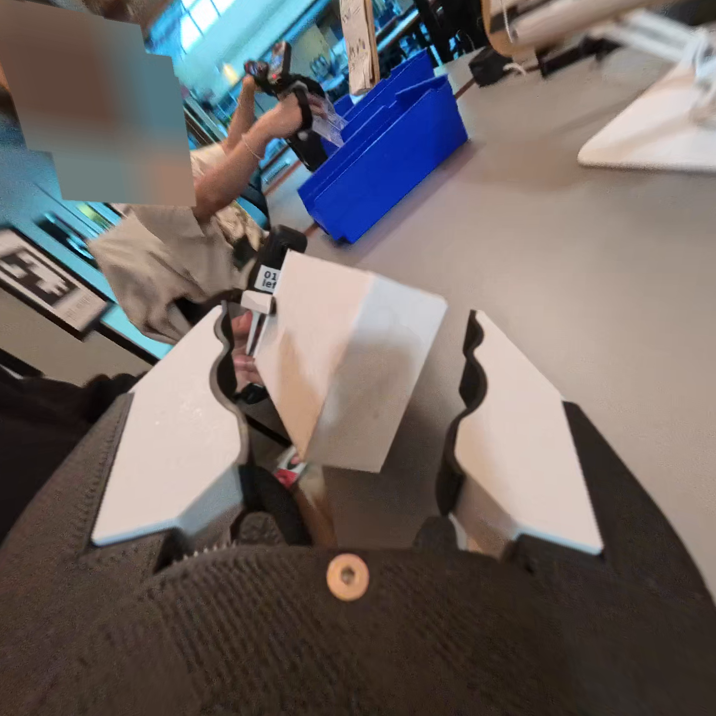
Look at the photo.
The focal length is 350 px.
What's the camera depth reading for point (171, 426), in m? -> I'd estimate 0.078 m.
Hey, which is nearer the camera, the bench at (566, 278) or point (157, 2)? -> The bench at (566, 278), I think.
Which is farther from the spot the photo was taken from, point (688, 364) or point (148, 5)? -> Point (148, 5) is deeper.
